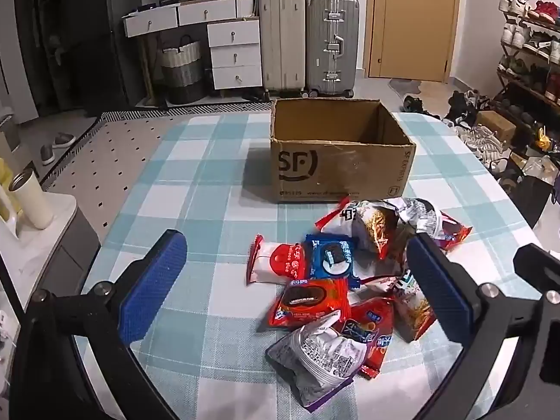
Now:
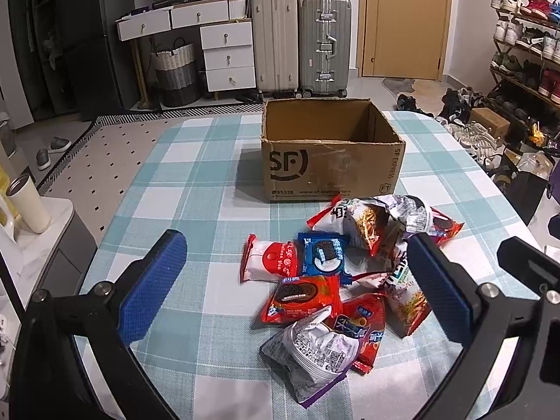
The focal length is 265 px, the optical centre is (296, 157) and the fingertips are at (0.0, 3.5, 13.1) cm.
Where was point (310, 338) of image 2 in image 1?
[319, 343]
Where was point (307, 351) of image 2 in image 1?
[315, 356]
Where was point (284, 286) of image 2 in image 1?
[292, 289]
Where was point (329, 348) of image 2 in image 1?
[337, 353]
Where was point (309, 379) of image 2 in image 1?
[316, 384]
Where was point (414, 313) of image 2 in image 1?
[422, 317]
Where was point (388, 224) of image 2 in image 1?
[397, 227]
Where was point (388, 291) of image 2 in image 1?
[397, 295]
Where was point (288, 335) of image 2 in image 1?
[296, 340]
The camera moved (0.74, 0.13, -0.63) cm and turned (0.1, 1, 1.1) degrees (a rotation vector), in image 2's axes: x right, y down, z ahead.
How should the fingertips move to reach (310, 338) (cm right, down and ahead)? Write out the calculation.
In image 1: (319, 343)
Lens distortion: too large to triangulate
Depth by eye ≈ 21.6 cm
Right of the camera ≈ 1.4 cm
Down from the camera ≈ 17.9 cm
Offset = (right, down, depth) - fingertips = (1.4, 17.9, 21.6) - (0.0, 3.5, 13.1) = (1.4, 14.4, 8.5) cm
Would closing now pinch that exact spot? no
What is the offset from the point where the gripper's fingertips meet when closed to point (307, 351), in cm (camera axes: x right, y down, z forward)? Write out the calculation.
In image 1: (315, 356)
Lens distortion: too large to triangulate
Depth by eye ≈ 20.2 cm
Right of the camera ≈ 1.0 cm
Down from the camera ≈ 18.5 cm
Offset = (right, down, depth) - fingertips = (1.0, 18.5, 20.2) - (0.0, 3.5, 13.1) = (1.0, 15.0, 7.1) cm
Would closing now pinch that exact spot? no
